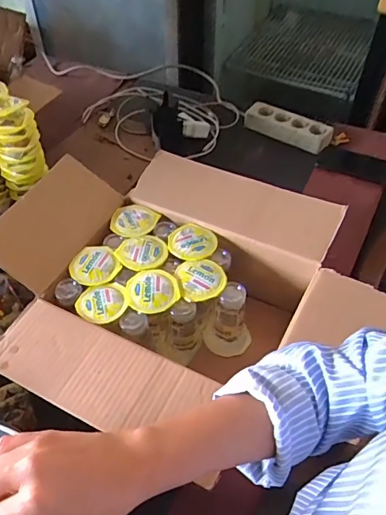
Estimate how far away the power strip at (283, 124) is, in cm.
103.2
